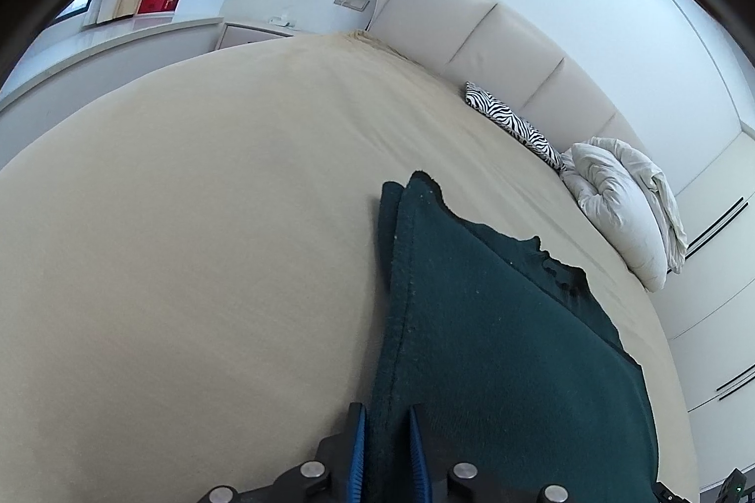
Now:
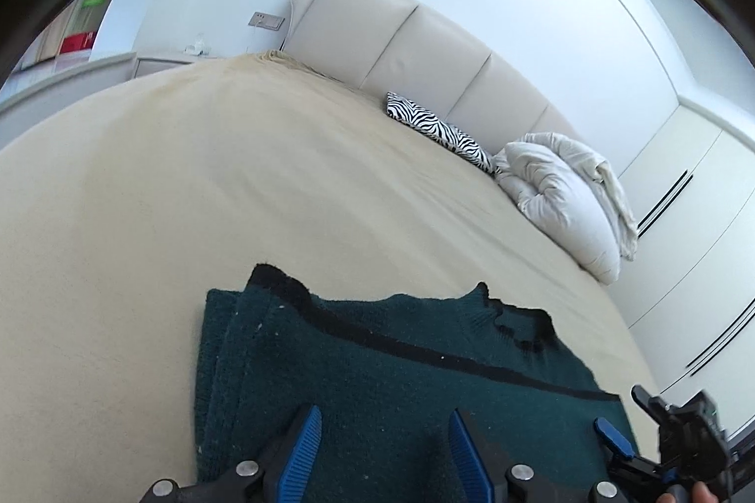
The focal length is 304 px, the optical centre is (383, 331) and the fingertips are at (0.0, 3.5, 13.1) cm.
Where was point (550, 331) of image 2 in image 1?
[584, 285]
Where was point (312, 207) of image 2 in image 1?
[425, 163]
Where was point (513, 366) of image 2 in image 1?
[554, 293]
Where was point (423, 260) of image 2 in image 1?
[498, 215]
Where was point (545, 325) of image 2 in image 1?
[580, 278]
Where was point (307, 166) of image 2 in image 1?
[418, 137]
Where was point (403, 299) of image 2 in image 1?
[486, 227]
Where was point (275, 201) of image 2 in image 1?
[402, 153]
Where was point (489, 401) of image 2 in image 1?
[534, 301]
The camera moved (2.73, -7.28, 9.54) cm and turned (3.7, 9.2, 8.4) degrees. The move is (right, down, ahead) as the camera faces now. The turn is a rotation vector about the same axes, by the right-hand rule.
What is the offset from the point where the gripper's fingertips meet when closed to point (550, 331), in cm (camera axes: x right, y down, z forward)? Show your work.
In image 1: (584, 285)
Lens distortion: too large to triangulate
Estimated depth: about 27.7 cm
Right of the camera: about 17.1 cm
Down from the camera: about 0.0 cm
Offset = (right, down, depth) - fingertips = (17.1, 0.0, 27.7) - (0.0, 3.5, 13.1) = (17.1, -3.5, 14.6) cm
Between the fingers? no
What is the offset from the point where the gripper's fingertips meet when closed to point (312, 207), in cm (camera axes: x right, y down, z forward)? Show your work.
In image 1: (425, 163)
Lens distortion: too large to triangulate
Estimated depth: about 21.8 cm
Right of the camera: about -5.5 cm
Down from the camera: about -9.7 cm
Offset = (right, down, depth) - fingertips = (-5.5, -9.7, 21.8) - (0.0, 3.5, 13.1) = (-5.5, -13.2, 8.7) cm
Between the fingers? no
